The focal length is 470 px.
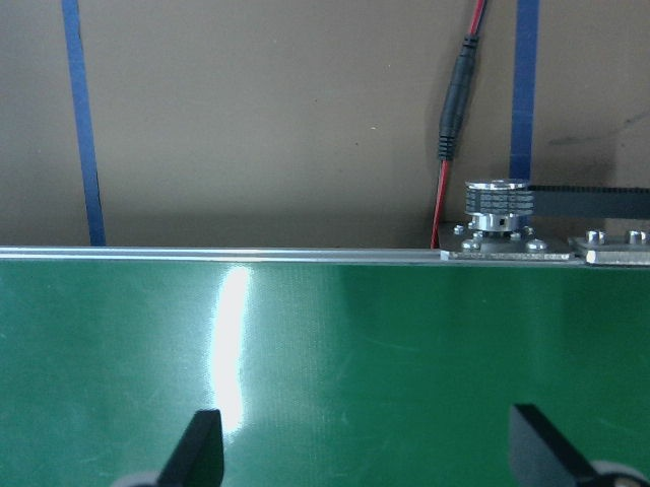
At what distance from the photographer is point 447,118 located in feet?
0.757

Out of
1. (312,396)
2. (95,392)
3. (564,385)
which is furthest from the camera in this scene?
(95,392)

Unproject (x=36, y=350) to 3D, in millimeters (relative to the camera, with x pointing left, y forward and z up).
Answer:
(145, 229, -54)

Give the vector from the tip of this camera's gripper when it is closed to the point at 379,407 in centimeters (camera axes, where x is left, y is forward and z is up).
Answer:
(-1.0, 4.2, -1.2)

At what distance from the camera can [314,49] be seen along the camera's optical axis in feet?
0.802

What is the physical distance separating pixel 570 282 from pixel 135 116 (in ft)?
0.785

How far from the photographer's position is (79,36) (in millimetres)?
267

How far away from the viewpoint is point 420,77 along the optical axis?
23.7 cm

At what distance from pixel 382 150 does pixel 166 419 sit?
0.562 feet

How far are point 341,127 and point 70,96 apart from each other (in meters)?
0.163

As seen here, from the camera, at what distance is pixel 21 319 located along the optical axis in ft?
0.744

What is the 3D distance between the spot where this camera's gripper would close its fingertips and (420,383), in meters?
0.045

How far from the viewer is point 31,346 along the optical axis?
0.751ft

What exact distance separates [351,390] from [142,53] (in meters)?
0.213

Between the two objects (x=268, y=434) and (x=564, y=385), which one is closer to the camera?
(x=564, y=385)

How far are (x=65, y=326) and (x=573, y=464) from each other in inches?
8.49

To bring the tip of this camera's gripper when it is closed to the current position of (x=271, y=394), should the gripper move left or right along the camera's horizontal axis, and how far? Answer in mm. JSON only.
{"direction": "left", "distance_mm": 37}

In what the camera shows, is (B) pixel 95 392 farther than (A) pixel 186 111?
No

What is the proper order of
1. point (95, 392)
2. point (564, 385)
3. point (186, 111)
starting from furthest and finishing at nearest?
point (186, 111) > point (95, 392) > point (564, 385)

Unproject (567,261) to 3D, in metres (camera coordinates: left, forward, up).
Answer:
(-0.089, 0.177, -0.008)

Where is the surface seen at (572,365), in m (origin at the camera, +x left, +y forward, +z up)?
(-0.094, 0.183, -0.049)

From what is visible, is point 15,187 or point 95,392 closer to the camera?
point 95,392

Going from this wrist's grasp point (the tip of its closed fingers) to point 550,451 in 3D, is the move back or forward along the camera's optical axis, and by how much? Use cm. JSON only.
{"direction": "back", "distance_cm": 4.2}

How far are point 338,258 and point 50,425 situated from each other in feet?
0.572

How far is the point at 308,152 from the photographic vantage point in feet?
0.836

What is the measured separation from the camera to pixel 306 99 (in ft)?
0.820

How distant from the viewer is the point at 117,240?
28.7 cm
